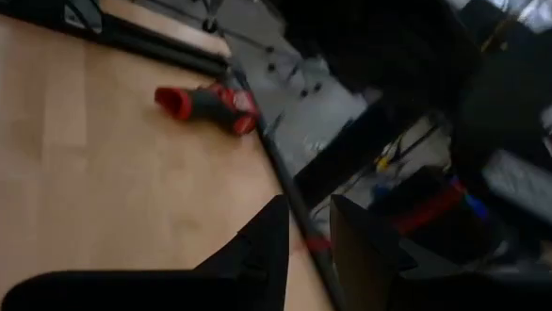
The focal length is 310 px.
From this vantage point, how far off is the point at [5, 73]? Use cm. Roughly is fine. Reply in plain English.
The z-distance from the camera to the point at [5, 73] is 37 cm.
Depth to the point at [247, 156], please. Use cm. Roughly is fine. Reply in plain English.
The depth of the point at [247, 156] is 55 cm.
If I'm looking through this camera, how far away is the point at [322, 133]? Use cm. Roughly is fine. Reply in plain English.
The z-distance from the camera to the point at [322, 133] is 264 cm.
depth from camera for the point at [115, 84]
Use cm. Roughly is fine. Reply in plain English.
The point at [115, 84] sits 47 cm from the camera.
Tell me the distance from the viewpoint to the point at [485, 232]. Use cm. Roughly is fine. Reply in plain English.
From the lens, the point at [485, 232] is about 166 cm away.
